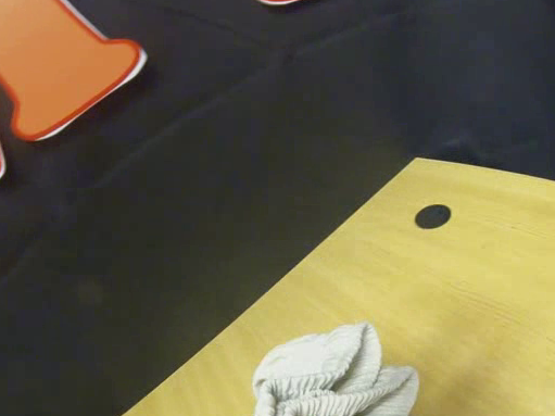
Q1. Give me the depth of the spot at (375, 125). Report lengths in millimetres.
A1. 567

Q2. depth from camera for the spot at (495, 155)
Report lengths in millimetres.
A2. 655

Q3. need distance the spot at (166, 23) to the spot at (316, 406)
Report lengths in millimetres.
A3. 496

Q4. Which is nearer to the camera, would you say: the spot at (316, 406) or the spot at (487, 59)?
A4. spot at (316, 406)

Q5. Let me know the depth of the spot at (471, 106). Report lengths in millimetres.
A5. 623

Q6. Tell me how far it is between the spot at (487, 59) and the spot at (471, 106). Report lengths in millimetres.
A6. 138

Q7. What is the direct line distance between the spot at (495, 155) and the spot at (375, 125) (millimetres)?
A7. 323

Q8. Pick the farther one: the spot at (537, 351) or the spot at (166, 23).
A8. spot at (166, 23)

